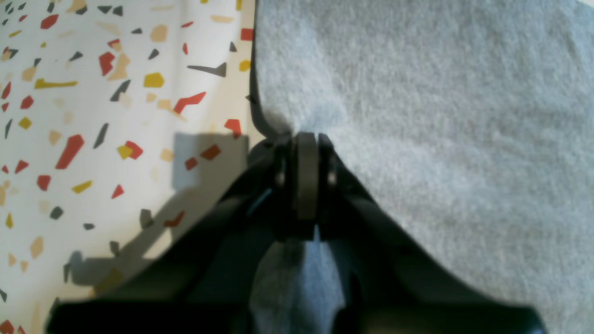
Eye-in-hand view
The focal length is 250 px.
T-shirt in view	yes
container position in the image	not found
